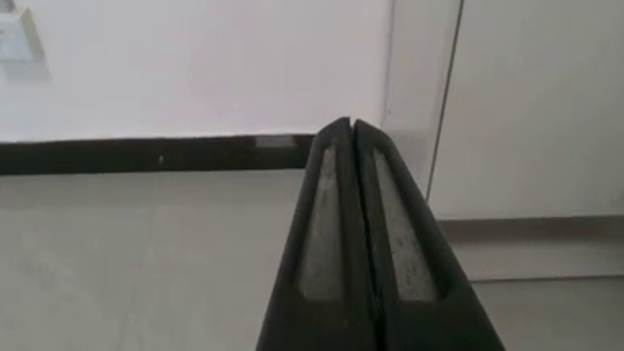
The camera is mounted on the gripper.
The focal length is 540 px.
Operator: Along the viewing direction, how far away is the surface at (x=167, y=92) in cm?
Robot: Roughly 65.9 centimeters.
Operator: Along the viewing direction, how far away is the surface at (x=564, y=67) in cm?
Robot: Roughly 42.7 centimeters.
Operator: Along the viewing direction, how far away is the surface at (x=164, y=297) in cm?
Robot: Roughly 59.5 centimeters.
Operator: Along the viewing direction, how far away is the surface at (x=102, y=304) in cm?
Robot: Roughly 58.7 centimeters.
Operator: Along the viewing direction, how far away is the surface at (x=142, y=333) in cm?
Robot: Roughly 56.3 centimeters.
Operator: Along the viewing direction, how far away is the surface at (x=466, y=108) in cm?
Robot: Roughly 44.6 centimeters.
